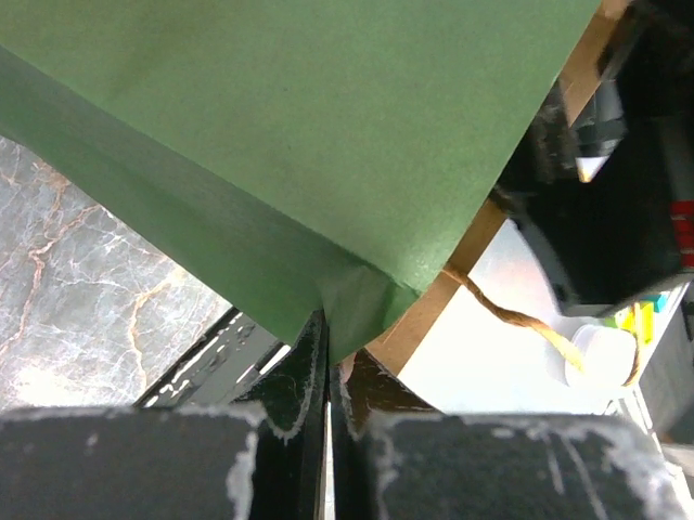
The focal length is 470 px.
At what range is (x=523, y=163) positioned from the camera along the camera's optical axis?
17.9 centimetres

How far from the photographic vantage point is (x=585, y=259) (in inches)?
6.54

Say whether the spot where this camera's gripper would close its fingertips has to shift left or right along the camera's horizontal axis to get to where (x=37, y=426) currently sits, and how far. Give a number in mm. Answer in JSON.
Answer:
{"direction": "left", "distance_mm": 16}

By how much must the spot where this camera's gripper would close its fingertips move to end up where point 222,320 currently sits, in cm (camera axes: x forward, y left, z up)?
(19.1, 8.5, -2.5)

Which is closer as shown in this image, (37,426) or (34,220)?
(37,426)

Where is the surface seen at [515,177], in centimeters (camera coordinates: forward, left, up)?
(17.8, -6.3, 3.1)

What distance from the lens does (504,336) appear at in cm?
54.2

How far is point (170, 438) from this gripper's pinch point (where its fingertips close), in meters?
0.117

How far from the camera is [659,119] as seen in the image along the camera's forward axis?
137mm

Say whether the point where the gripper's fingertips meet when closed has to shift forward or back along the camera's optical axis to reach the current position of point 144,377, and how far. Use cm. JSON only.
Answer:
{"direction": "forward", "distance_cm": 16.0}

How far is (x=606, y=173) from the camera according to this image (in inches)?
6.44

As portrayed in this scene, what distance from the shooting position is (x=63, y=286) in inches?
10.84

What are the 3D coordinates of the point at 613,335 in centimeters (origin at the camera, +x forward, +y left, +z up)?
(60.7, -34.2, -9.7)

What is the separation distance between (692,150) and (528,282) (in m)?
0.438

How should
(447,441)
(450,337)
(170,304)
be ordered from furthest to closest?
(450,337) > (170,304) > (447,441)

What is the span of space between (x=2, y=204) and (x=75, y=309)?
2.82 inches

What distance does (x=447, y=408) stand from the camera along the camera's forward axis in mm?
494

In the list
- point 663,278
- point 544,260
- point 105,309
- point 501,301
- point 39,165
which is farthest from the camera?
point 501,301

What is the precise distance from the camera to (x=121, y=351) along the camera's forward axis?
11.77 inches

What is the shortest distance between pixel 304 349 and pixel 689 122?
5.04 inches

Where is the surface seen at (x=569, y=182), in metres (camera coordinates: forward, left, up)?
(0.175, -0.082, 0.029)

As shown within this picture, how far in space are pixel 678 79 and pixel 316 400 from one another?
0.488ft

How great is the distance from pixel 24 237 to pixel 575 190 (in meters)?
0.282

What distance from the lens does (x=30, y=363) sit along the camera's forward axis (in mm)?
269

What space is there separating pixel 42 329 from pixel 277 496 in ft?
0.937

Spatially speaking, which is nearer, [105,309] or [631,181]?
[631,181]
